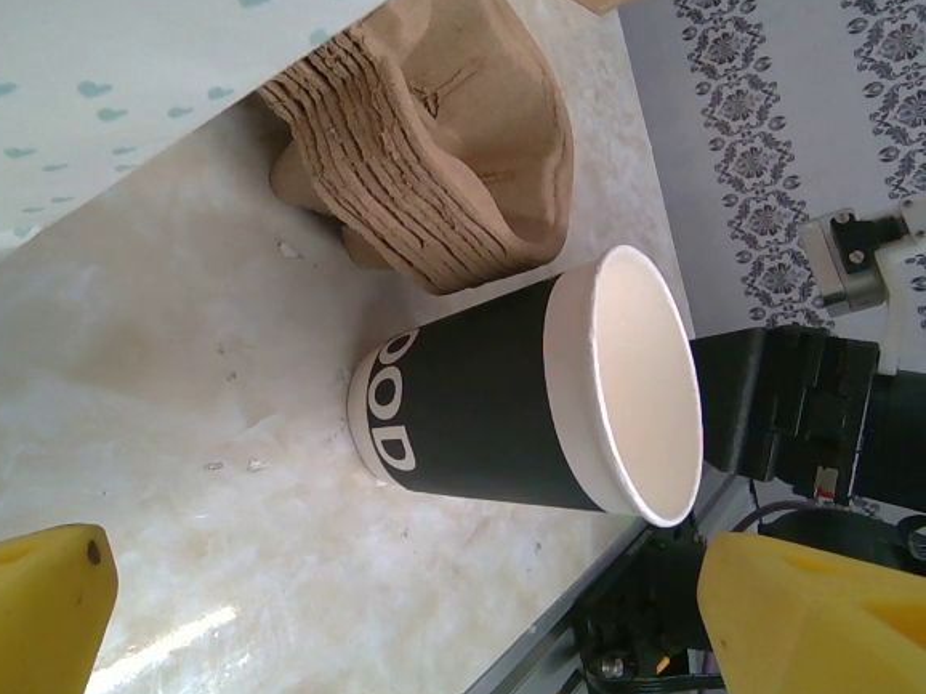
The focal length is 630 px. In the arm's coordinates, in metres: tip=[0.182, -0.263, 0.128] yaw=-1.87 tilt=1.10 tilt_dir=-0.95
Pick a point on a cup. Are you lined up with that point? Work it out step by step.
Cup: pixel (510, 422)
Where the gripper would land if lowered vertically: (71, 549)
Error right in the image ≈ 0.088 m
Error up in the image ≈ 0.038 m
Image right, in the arm's axes = (cos(yaw), sin(yaw)) = (cos(-1.87), sin(-1.87)) = (-0.295, -0.956)
Image up, in the arm's axes = (-sin(yaw), cos(yaw)) = (0.956, -0.295)
Move = error right * image right + error up * image up = 0.088 * (-0.295, -0.956) + 0.038 * (0.956, -0.295) = (0.010, -0.095) m
Target = tip + move = (0.182, -0.263) + (0.010, -0.095) = (0.192, -0.358) m
Distance to move = sqrt(0.010^2 + (-0.095)^2) = 0.096 m
Lined up (within 0.02 m)? 0.096 >= 0.02, so no
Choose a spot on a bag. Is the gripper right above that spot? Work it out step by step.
Bag: pixel (141, 85)
Where the gripper would land if lowered vertically: (71, 549)
Error right in the image ≈ -0.053 m (as if seen from straight overhead; perspective puts the point's pixel right of the landing spot)
Error up in the image ≈ 0.050 m
Image right, in the arm's axes = (cos(yaw), sin(yaw)) = (cos(-1.87), sin(-1.87)) = (-0.295, -0.956)
Image up, in the arm's axes = (-sin(yaw), cos(yaw)) = (0.956, -0.295)
Move = error right * image right + error up * image up = -0.053 * (-0.295, -0.956) + 0.050 * (0.956, -0.295) = (0.063, 0.036) m
Target = tip + move = (0.182, -0.263) + (0.063, 0.036) = (0.245, -0.227) m
Distance to move = sqrt(0.063^2 + 0.036^2) = 0.073 m
Lined up (within 0.02 m)? 0.073 >= 0.02, so no
